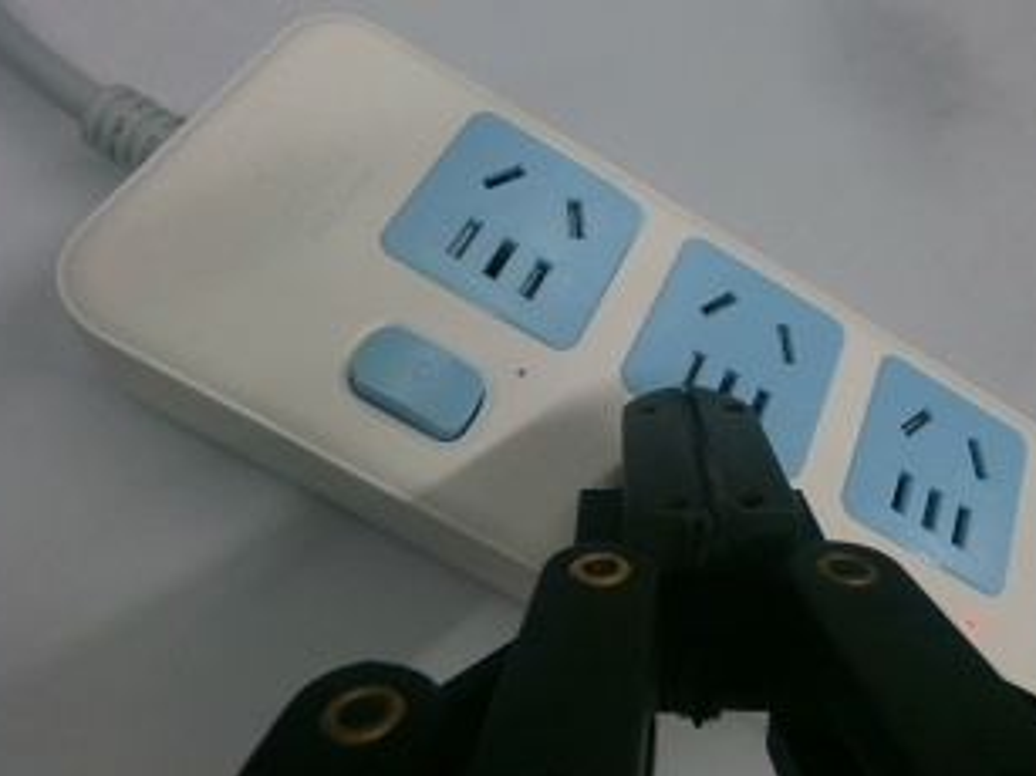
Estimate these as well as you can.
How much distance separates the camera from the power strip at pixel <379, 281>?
11 cm
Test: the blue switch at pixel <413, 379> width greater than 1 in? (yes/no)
no
